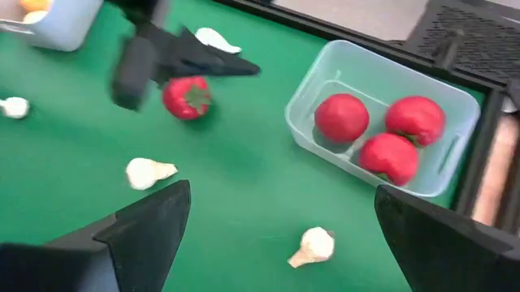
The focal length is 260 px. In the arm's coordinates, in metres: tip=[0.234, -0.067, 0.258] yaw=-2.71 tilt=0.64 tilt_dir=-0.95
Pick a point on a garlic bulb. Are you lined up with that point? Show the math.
Garlic bulb: at (314, 251)
Spot straight below the gripper: (295, 211)
Error right in the picture ≈ 0.022 m
Error up in the picture ≈ -0.050 m
Picture right, in the arm's axes = (cos(yaw), sin(yaw)) = (cos(-2.71), sin(-2.71)) = (-0.908, -0.418)
Picture up, in the arm's axes = (-sin(yaw), cos(yaw)) = (0.418, -0.908)
Move = error right · picture right + error up · picture up = 0.022 · (-0.908, -0.418) + (-0.050) · (0.418, -0.908) = (-0.041, 0.036) m
Target = tip + move = (0.234, -0.067) + (-0.041, 0.036) = (0.193, -0.031) m
Distance to move = √((-0.041)² + 0.036²) = 0.055 m
Lined up (within 0.02 m)? 0.055 ≥ 0.02, so no
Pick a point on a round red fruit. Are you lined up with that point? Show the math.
Round red fruit: at (416, 117)
Spot straight below the gripper: (295, 211)
Error right in the picture ≈ 0.150 m
Error up in the picture ≈ 0.108 m
Picture right, in the arm's axes = (cos(yaw), sin(yaw)) = (cos(-2.71), sin(-2.71)) = (-0.908, -0.418)
Picture up, in the arm's axes = (-sin(yaw), cos(yaw)) = (0.418, -0.908)
Move = error right · picture right + error up · picture up = 0.150 · (-0.908, -0.418) + 0.108 · (0.418, -0.908) = (-0.091, -0.161) m
Target = tip + move = (0.234, -0.067) + (-0.091, -0.161) = (0.143, -0.228) m
Distance to move = √((-0.091)² + (-0.161)²) = 0.185 m
Lined up (within 0.02 m)? 0.185 ≥ 0.02, so no
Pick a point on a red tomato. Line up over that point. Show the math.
Red tomato: at (187, 96)
Spot straight below the gripper: (295, 211)
Error right in the picture ≈ -0.142 m
Error up in the picture ≈ 0.152 m
Picture right, in the arm's axes = (cos(yaw), sin(yaw)) = (cos(-2.71), sin(-2.71)) = (-0.908, -0.418)
Picture up, in the arm's axes = (-sin(yaw), cos(yaw)) = (0.418, -0.908)
Move = error right · picture right + error up · picture up = -0.142 · (-0.908, -0.418) + 0.152 · (0.418, -0.908) = (0.192, -0.079) m
Target = tip + move = (0.234, -0.067) + (0.192, -0.079) = (0.426, -0.146) m
Distance to move = √(0.192² + (-0.079)²) = 0.208 m
Lined up before moving (within 0.02 m)? 0.208 ≥ 0.02, so no
